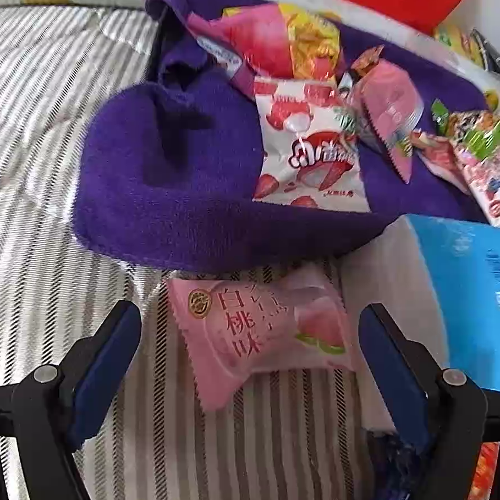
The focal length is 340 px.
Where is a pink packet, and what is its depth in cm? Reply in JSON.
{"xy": [238, 328], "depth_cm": 11.8}
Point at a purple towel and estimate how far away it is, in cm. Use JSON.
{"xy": [140, 214], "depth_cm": 12.1}
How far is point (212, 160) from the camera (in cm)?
17.7
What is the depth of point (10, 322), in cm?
10.9
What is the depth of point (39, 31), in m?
0.200
